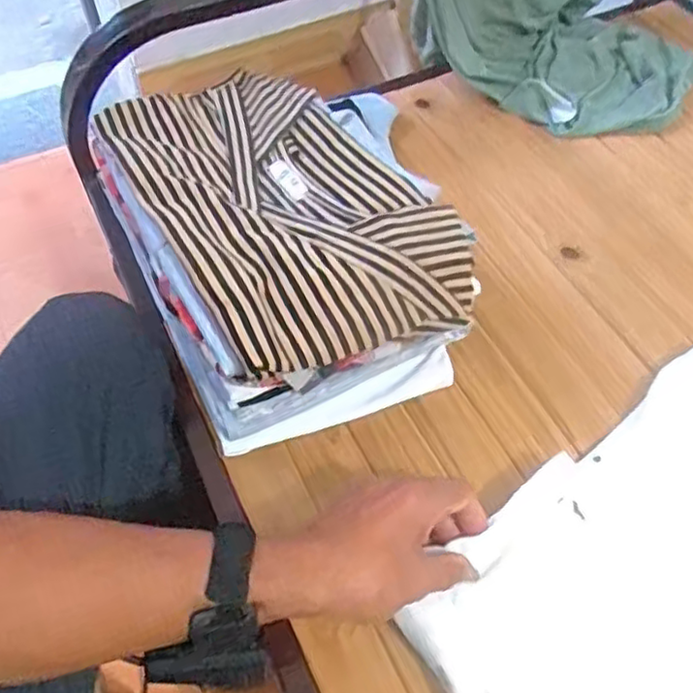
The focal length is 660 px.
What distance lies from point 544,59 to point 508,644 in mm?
634

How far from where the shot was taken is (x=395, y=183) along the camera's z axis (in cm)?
54.5

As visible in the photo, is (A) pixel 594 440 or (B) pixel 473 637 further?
(A) pixel 594 440

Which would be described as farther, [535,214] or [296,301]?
[535,214]

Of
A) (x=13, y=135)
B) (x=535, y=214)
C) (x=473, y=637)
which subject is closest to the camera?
(x=473, y=637)

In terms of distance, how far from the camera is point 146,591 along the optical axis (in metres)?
0.34

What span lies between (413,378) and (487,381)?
0.194ft

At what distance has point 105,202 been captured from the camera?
649 mm

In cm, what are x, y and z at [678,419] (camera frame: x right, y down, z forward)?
(25.4, 5.5, 52.8)

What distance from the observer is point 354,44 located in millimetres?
1384

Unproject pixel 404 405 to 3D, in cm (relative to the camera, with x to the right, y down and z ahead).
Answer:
(4.6, 4.7, 53.5)

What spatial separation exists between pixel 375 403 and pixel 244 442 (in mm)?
109

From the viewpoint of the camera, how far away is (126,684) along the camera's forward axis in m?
0.74

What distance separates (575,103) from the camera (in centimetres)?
72.8

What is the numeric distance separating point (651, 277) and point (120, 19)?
552 millimetres

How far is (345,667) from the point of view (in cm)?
43.8

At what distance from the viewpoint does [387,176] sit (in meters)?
0.56

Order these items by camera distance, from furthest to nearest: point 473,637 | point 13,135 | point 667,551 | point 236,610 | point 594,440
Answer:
point 13,135 → point 594,440 → point 667,551 → point 473,637 → point 236,610

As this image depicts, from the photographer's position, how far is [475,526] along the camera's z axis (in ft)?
1.49

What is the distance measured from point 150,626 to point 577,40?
0.77 m

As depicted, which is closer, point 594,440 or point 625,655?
point 625,655

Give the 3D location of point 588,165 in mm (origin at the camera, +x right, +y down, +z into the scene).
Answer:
(253, -191, 701)

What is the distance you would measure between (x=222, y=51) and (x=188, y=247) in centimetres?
91.4
